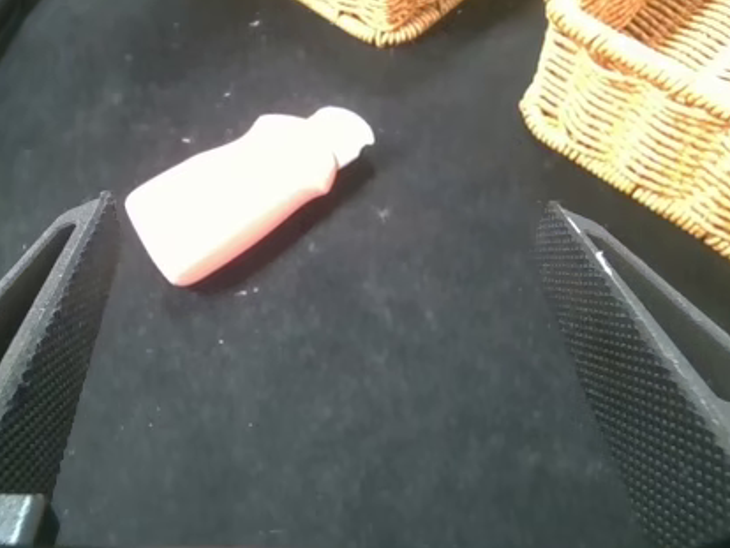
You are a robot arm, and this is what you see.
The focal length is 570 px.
At its longest, the pink bottle measures roughly 117 mm.
The estimated width of the pink bottle is 45 mm.
